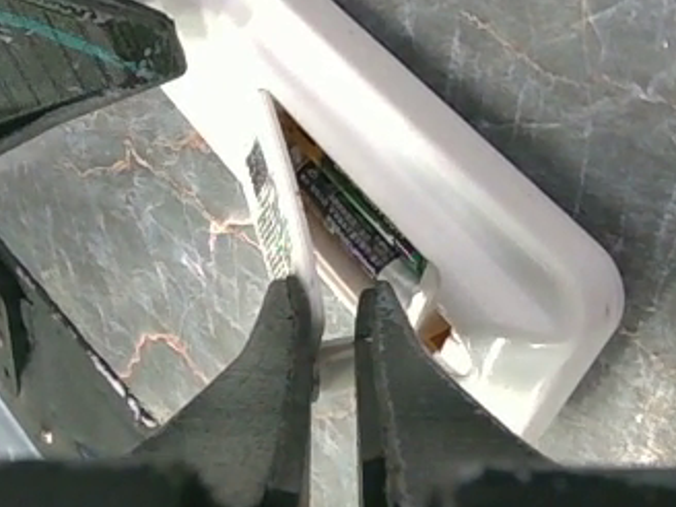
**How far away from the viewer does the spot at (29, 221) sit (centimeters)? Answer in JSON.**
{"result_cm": 37.5}

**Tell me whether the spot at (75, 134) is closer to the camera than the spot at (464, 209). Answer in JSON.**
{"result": false}

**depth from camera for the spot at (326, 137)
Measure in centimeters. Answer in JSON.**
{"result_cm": 16.3}

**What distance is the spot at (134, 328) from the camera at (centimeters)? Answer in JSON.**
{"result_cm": 32.2}

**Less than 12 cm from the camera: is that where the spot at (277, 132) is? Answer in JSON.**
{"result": false}

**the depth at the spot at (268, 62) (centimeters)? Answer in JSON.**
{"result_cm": 17.1}

